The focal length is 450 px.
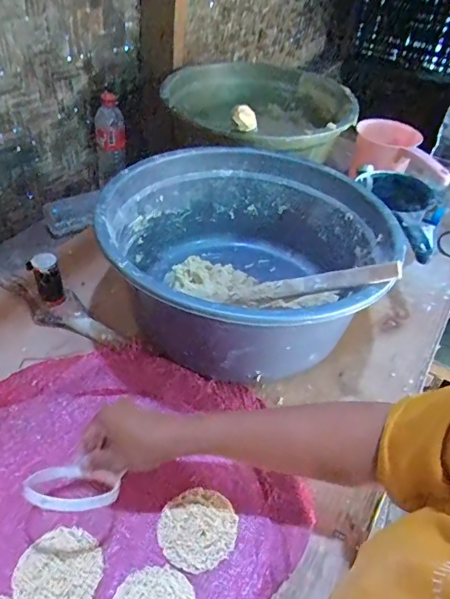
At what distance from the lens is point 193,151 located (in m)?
0.750

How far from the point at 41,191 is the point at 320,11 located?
143.5 centimetres

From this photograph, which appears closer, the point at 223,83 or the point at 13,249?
the point at 13,249

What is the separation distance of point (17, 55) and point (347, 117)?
0.696 meters

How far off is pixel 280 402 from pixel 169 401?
15.0 centimetres

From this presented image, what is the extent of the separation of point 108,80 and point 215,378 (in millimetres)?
809

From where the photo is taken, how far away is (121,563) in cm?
44.9

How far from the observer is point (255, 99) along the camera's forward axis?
3.831ft

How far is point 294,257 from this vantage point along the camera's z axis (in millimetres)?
834

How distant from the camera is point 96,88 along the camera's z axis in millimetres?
1016

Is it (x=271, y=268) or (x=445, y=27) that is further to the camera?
(x=445, y=27)

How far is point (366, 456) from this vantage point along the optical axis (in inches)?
16.94

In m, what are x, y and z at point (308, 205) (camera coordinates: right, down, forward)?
(0.146, -0.166, 0.790)

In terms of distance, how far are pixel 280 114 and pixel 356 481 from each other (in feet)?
3.216

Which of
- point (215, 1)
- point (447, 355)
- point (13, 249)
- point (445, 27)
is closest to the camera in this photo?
point (13, 249)

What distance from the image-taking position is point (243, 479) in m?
0.524

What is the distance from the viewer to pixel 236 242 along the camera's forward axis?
2.809 ft

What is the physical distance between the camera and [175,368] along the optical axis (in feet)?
2.009

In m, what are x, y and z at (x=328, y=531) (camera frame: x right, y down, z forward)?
(0.113, 0.254, 0.494)

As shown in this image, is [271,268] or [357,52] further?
[357,52]

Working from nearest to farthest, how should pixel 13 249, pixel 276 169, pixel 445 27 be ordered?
pixel 276 169
pixel 13 249
pixel 445 27

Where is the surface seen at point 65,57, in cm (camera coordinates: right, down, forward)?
(-32.7, -49.4, 92.0)

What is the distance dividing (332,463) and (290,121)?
0.968 meters
